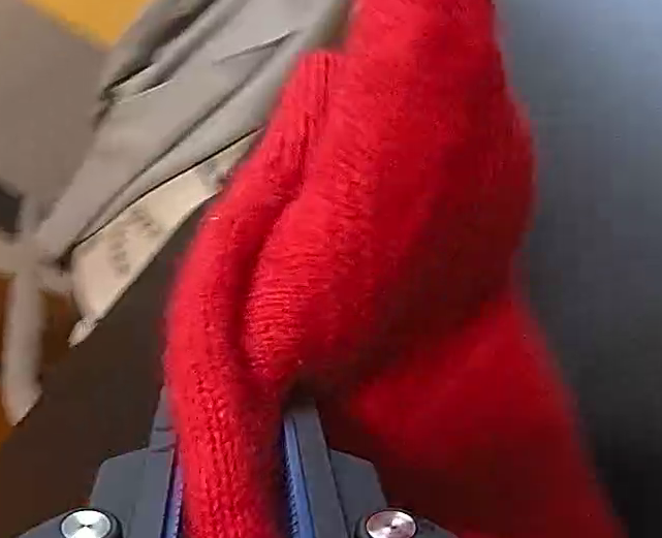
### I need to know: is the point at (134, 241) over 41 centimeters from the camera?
Yep.

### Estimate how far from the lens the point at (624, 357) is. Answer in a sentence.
In this image, the depth of the point at (624, 357) is roughly 24.4 centimeters.

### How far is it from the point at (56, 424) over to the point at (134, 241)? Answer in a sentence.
The actual distance between the point at (56, 424) and the point at (134, 241) is close to 30.3 centimeters.

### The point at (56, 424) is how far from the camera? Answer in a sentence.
The camera is separated from the point at (56, 424) by 66.8 centimeters.

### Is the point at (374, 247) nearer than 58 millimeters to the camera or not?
Nope.

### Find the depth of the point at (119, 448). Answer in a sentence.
The camera is separated from the point at (119, 448) by 53.9 centimeters.

